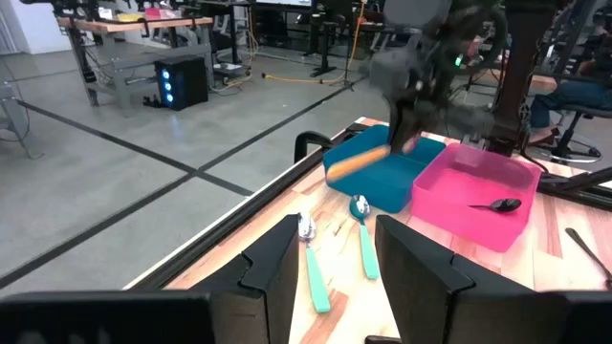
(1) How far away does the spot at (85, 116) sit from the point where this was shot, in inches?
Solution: Around 120.9 inches
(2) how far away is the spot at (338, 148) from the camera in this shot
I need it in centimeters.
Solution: Around 67.4 centimeters
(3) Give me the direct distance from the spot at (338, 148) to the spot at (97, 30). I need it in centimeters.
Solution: Around 308.4 centimeters
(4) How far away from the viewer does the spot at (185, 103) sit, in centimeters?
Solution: Around 329.5 centimeters
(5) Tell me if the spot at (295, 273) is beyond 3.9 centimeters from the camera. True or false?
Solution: True
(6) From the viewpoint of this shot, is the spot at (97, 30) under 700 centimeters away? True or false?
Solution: True
